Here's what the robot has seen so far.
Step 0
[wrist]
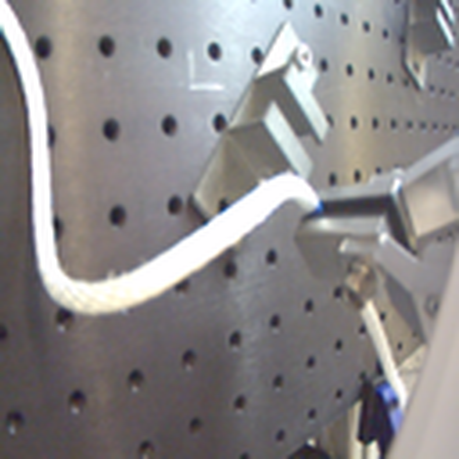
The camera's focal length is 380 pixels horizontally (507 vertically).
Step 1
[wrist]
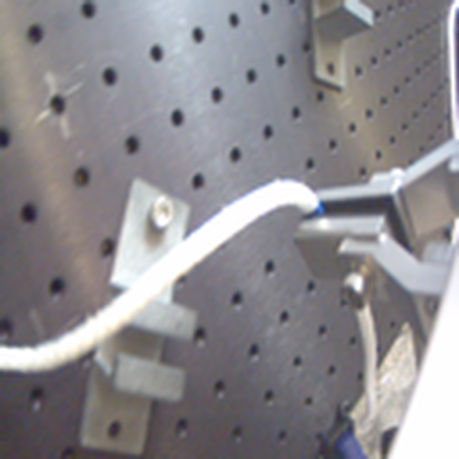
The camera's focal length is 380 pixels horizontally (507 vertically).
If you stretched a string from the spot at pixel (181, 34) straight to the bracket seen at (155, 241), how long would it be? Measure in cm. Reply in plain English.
7.5 centimetres
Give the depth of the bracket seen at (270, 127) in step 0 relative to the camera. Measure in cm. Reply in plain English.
Looks like 14.1 centimetres.
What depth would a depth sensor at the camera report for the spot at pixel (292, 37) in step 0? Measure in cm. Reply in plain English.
18.0 centimetres, roughly.
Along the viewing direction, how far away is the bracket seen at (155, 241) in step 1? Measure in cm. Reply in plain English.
Somewhere near 15.9 centimetres.
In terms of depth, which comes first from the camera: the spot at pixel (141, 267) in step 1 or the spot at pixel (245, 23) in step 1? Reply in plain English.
That's the spot at pixel (141, 267) in step 1.
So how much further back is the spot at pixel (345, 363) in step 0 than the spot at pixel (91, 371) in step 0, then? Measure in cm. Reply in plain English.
Approximately 8.9 centimetres.
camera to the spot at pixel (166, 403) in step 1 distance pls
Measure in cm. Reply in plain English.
I'd say 16.5 centimetres.
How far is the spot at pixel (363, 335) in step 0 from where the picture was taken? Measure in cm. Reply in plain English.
About 23.0 centimetres.
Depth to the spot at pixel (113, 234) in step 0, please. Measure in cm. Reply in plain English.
About 13.4 centimetres.
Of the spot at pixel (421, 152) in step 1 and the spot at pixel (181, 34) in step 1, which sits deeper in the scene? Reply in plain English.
The spot at pixel (421, 152) in step 1 is deeper.
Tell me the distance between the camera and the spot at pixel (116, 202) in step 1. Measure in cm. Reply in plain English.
15.2 centimetres from the camera.
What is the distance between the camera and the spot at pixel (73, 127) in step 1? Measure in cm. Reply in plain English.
Close to 14.0 centimetres.
